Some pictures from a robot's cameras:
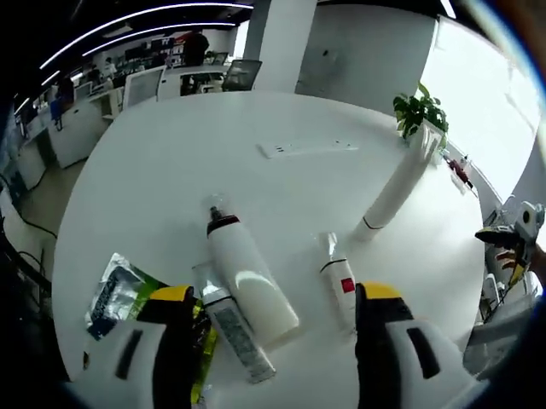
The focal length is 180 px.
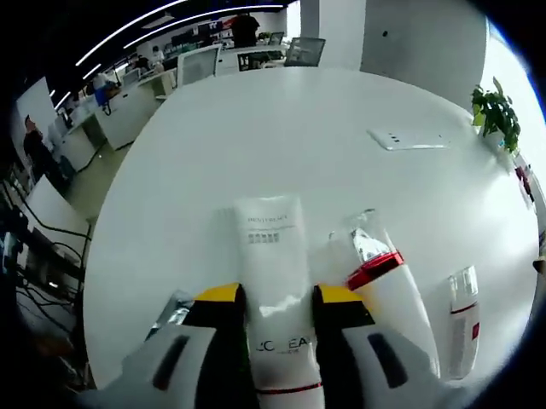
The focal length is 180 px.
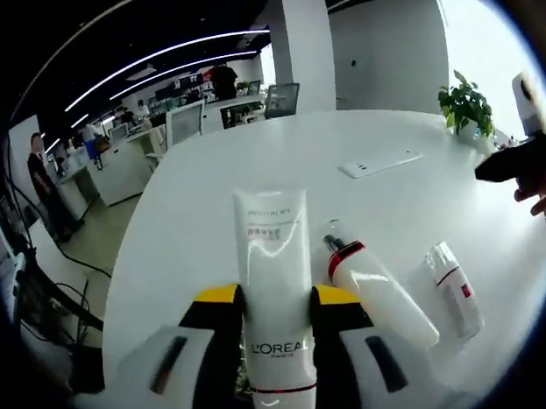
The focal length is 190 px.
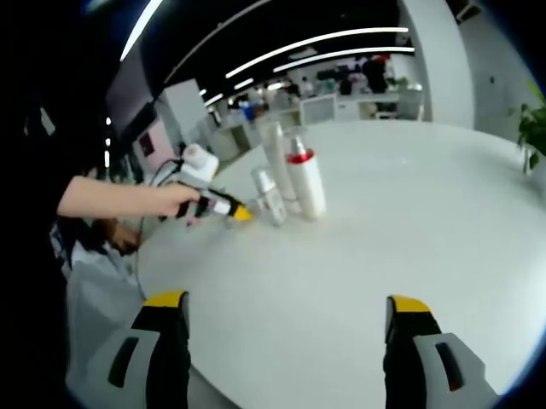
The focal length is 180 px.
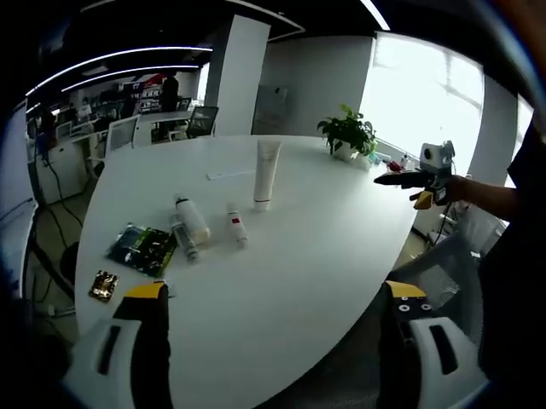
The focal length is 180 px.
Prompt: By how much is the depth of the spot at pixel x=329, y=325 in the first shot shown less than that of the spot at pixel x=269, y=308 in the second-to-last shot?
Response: 69 millimetres.

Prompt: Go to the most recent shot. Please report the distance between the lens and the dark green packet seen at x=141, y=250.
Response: About 283 millimetres.

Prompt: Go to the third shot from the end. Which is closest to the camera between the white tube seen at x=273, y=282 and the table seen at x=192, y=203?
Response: The white tube.

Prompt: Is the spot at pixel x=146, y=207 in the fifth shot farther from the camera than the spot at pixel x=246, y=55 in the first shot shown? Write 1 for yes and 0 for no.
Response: 0

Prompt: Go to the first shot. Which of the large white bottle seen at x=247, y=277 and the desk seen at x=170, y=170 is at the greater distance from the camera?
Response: The desk.

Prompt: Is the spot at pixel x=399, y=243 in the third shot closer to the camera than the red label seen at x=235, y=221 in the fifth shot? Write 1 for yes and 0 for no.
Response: 1

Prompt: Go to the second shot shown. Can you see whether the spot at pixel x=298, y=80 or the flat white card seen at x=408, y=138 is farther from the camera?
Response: The spot at pixel x=298, y=80.

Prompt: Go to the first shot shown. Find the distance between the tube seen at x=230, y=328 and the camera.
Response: About 119 millimetres.

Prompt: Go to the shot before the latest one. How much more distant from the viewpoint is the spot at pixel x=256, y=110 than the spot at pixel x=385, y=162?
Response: About 2359 millimetres.

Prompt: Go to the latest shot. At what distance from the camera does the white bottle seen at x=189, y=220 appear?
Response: About 344 millimetres.

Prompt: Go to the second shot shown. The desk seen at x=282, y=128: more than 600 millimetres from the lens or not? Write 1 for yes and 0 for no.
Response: 0

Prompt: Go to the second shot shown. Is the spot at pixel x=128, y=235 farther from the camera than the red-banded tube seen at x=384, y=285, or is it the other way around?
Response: The spot at pixel x=128, y=235.

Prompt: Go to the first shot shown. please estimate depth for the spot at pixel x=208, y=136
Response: About 377 millimetres.

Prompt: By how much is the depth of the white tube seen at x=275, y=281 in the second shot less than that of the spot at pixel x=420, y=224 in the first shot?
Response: 195 millimetres.

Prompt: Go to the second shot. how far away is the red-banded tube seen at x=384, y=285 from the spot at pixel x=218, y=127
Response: About 309 millimetres.

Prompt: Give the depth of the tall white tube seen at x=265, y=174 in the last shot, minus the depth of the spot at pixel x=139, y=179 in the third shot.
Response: -1494 millimetres.

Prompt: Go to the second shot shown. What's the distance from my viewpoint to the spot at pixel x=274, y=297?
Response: About 96 millimetres.

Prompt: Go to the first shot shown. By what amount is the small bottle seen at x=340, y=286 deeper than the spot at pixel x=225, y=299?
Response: About 27 millimetres.

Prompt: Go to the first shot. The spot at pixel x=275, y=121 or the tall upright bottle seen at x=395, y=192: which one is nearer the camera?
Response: The tall upright bottle seen at x=395, y=192.

